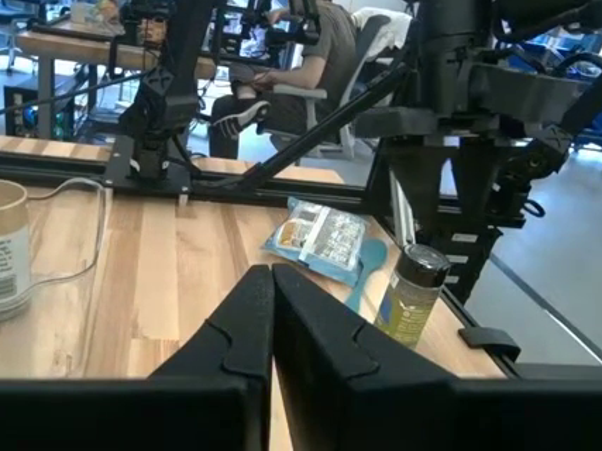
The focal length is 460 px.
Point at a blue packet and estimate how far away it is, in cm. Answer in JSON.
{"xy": [317, 240], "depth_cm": 55.9}
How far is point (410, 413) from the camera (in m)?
0.041
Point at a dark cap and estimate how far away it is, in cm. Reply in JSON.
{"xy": [423, 265], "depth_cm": 41.1}
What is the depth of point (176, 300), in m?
0.472
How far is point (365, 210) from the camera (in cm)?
73.5
